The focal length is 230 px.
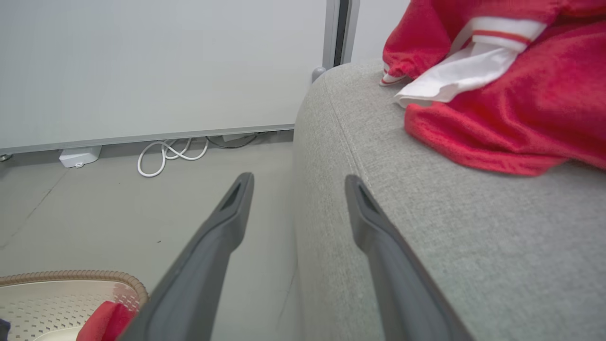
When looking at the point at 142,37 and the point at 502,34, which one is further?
the point at 142,37

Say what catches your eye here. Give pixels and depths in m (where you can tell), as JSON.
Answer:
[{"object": "small white box", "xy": [79, 157], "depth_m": 0.654}, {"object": "coiled white cable", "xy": [171, 153]}]

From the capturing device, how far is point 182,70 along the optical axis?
21.26 inches

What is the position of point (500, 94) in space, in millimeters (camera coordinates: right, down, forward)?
(115, -43, 128)

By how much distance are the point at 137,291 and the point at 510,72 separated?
1.320 feet

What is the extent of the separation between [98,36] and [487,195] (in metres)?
0.69

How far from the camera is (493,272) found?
0.10 meters

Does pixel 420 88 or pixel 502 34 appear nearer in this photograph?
pixel 502 34

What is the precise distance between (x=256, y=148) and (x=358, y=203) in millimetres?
661

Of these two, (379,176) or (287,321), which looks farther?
(287,321)

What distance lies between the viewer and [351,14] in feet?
1.68

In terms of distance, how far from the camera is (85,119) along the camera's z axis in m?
0.58

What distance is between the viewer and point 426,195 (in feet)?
0.44

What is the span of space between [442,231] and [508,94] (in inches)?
3.44

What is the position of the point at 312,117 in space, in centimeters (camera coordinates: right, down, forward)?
(1.4, -6.2, 27.6)

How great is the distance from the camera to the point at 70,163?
653 mm

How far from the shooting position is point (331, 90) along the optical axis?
27.4cm

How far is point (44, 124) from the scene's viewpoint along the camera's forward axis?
1.877ft
